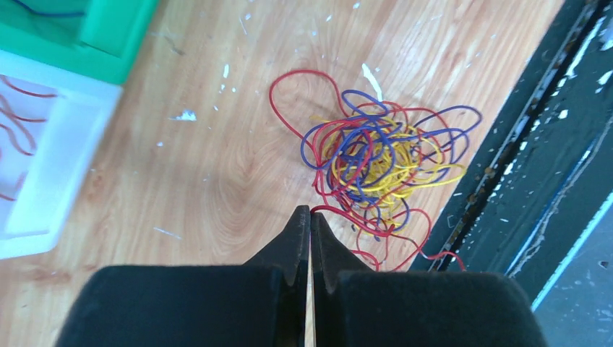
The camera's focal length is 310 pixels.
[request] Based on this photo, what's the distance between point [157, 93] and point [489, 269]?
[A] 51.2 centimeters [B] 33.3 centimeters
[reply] B
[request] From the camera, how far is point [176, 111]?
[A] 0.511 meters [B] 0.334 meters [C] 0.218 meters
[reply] C
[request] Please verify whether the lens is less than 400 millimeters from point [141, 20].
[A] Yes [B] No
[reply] A
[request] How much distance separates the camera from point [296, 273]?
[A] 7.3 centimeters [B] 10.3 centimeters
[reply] A
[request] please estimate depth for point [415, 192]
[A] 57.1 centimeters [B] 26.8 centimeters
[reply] B
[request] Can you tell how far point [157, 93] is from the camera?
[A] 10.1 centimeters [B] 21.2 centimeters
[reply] B
